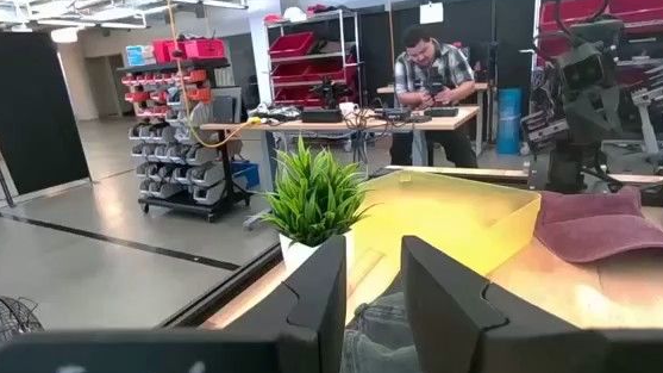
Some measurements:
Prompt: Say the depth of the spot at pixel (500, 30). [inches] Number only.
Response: 154.1

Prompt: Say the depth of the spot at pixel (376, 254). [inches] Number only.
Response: 21.3

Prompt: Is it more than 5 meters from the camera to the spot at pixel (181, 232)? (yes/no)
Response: No

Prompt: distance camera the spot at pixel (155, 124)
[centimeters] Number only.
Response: 331.2

